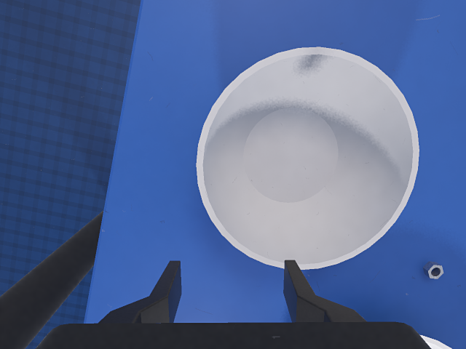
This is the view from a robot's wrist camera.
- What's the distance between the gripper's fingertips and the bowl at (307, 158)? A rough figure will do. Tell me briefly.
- 8 centimeters, roughly.
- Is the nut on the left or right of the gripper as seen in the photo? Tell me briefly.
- Right for the nut.
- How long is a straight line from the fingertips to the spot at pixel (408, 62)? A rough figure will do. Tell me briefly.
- About 15 centimeters straight-line.
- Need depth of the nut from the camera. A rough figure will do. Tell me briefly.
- Approximately 19 centimeters.
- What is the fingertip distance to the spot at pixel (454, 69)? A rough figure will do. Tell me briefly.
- Around 17 centimeters, I'd say.
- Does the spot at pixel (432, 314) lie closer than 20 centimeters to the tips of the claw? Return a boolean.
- True
